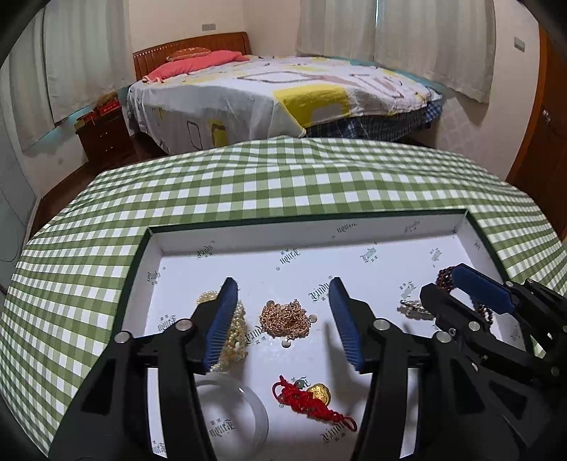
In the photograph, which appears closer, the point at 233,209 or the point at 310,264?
the point at 310,264

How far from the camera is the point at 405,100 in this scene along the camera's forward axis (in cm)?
72.0

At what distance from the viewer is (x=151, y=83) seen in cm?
116.9

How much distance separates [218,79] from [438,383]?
0.728m

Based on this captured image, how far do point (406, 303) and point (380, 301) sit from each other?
0.88 inches

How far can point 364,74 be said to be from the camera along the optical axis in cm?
79.9

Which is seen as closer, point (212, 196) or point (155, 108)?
point (212, 196)

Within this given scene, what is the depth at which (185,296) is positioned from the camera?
160mm

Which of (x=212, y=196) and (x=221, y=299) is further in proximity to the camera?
(x=212, y=196)

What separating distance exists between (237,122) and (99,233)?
371 mm

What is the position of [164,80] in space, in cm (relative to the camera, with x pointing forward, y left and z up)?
(115.1, 88.1, 109.1)

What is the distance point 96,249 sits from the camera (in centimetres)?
19.3

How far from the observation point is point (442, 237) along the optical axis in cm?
19.3

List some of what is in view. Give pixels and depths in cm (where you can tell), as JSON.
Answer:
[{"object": "green-checked tabletop", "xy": [269, 177], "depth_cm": 25.6}, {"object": "tangled gold chain", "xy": [284, 318]}, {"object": "white tray floor", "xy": [284, 280], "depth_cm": 17.0}, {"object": "curtains", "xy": [425, 43]}]

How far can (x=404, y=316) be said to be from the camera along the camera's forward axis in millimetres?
142

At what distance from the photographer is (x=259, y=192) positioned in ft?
0.809

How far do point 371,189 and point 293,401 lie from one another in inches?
8.87

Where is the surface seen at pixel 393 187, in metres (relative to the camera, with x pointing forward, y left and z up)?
(0.244, -0.136, 0.051)
